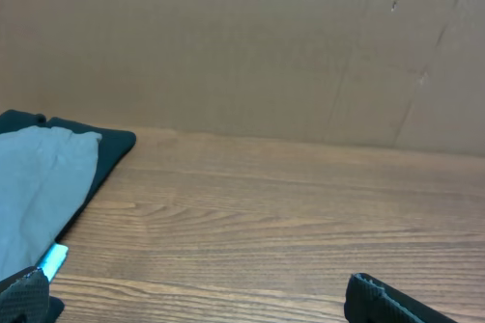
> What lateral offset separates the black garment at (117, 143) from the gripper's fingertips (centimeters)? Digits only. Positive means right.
-13
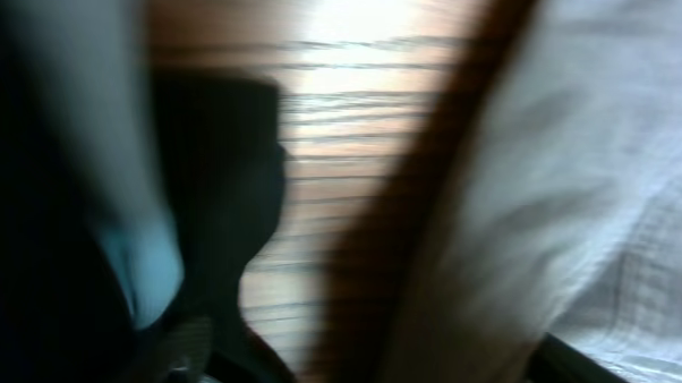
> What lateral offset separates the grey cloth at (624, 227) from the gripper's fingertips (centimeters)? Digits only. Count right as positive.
9
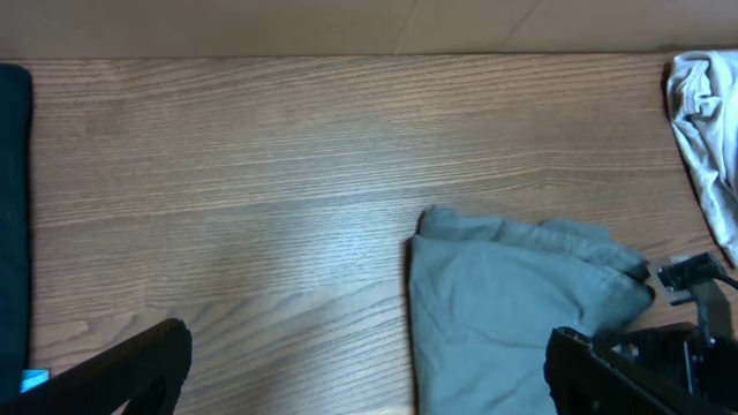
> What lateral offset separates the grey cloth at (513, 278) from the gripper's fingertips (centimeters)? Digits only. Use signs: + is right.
15
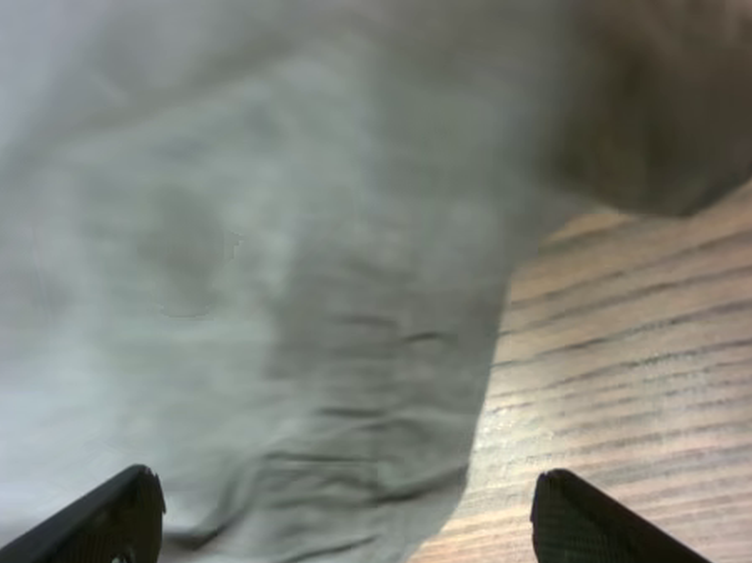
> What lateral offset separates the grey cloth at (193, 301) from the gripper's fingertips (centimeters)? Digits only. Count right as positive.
-5
